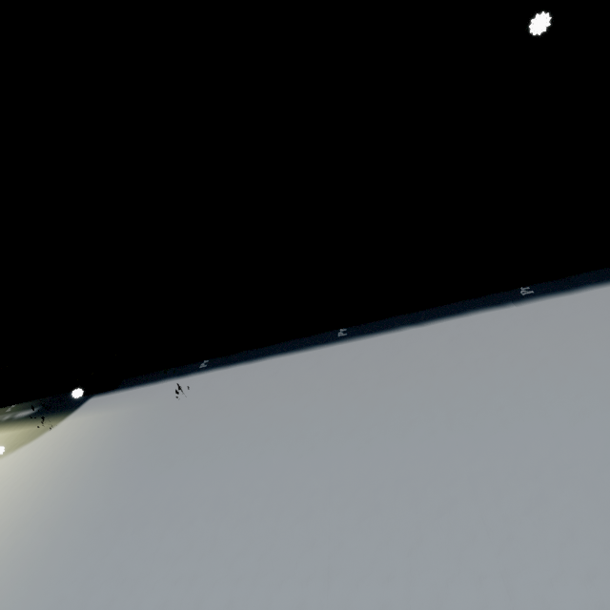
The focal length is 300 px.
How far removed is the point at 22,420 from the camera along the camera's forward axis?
618cm

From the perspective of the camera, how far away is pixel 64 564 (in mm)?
3311

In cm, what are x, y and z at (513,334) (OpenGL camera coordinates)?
(248, -35, -364)

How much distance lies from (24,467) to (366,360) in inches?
226

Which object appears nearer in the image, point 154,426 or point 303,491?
point 303,491

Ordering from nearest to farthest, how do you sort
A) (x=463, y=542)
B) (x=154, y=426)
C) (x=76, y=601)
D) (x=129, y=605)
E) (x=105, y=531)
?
(x=463, y=542) → (x=129, y=605) → (x=76, y=601) → (x=105, y=531) → (x=154, y=426)

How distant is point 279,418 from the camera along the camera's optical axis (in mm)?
3871

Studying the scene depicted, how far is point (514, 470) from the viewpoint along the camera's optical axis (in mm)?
2543

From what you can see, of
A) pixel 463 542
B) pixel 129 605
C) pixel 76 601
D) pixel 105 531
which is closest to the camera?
pixel 463 542

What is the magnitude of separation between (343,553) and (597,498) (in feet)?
6.40

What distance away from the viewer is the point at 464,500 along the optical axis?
2.50 m

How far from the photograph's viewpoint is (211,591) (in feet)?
8.61

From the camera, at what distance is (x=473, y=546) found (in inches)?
89.0

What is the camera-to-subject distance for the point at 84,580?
122 inches

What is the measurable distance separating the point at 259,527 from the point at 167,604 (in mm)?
949

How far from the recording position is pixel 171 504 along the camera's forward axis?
345 cm

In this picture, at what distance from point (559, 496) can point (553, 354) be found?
1493mm

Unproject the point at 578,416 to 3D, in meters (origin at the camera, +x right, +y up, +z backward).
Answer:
(2.42, -0.98, -2.70)

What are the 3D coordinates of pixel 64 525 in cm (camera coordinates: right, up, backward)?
(-295, -270, -373)

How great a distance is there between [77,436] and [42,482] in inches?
29.5

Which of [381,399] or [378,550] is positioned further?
[381,399]

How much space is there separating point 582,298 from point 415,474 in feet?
9.85
